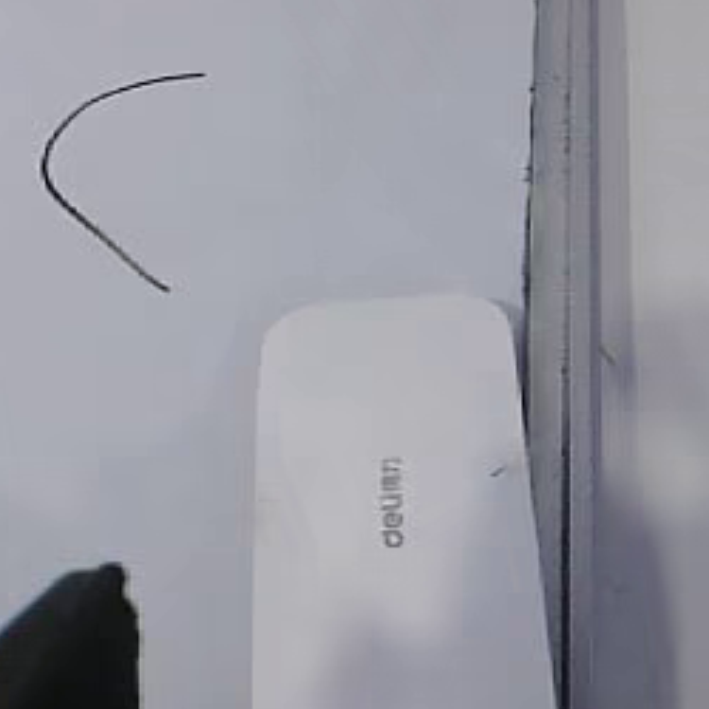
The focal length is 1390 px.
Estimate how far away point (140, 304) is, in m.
0.39
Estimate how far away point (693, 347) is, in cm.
38.5
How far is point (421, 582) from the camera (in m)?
0.30
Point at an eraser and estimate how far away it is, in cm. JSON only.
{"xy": [404, 565], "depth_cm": 30.1}
